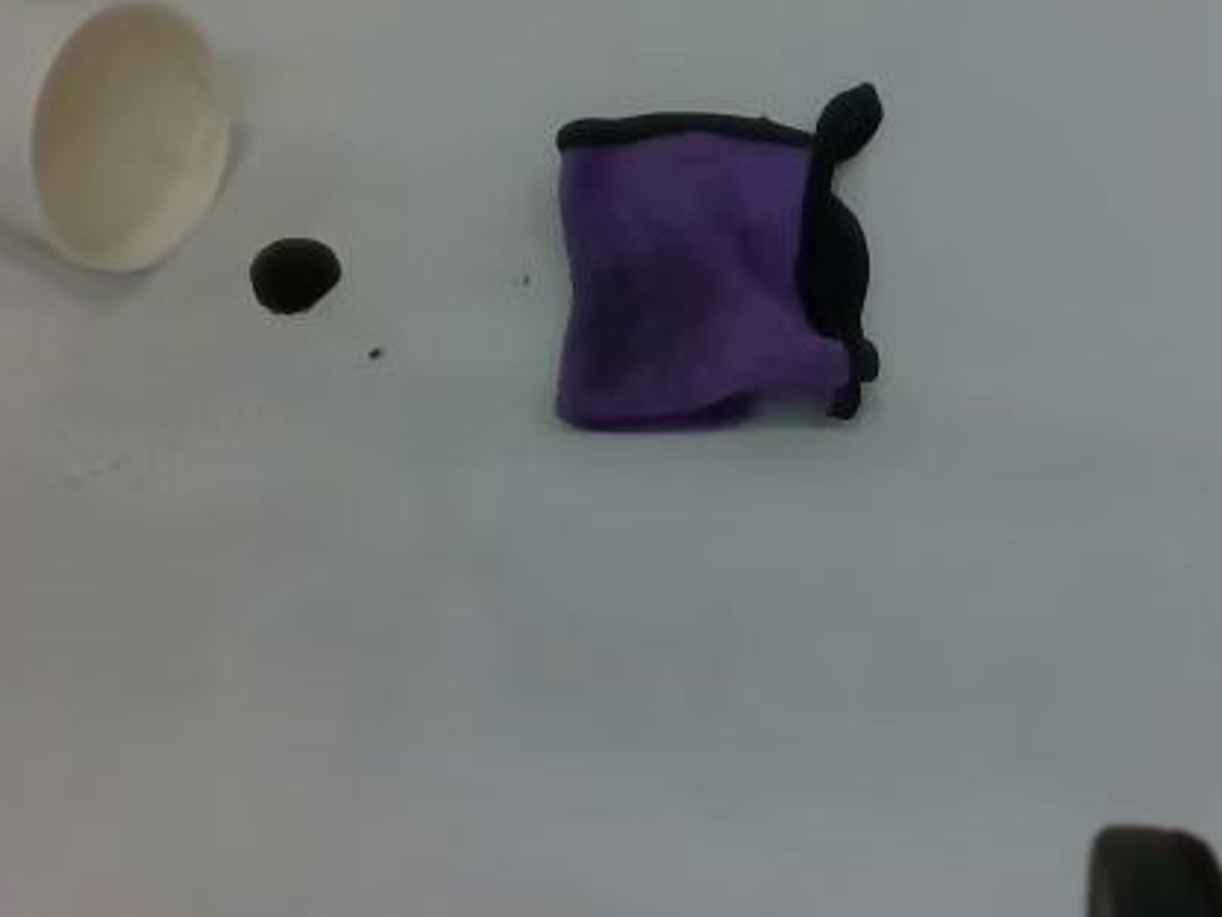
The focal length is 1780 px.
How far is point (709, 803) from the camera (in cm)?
49.6
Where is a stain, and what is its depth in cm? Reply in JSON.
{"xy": [292, 271], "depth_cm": 60.3}
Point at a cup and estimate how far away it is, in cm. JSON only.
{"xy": [63, 116], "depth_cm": 57.9}
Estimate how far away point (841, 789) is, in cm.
49.6
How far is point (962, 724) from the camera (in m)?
0.504
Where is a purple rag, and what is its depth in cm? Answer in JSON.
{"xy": [715, 248], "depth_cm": 57.6}
